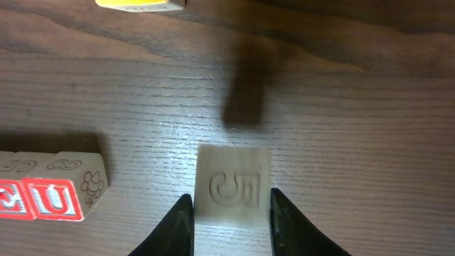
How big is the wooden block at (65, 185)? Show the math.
Physical size ≈ 4.3 cm
Endpoints: (65, 151), (65, 220)
Size in pixels = 220 - 151 = 69 px
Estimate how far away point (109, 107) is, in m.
0.140
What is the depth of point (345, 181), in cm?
14.9
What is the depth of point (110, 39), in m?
0.125
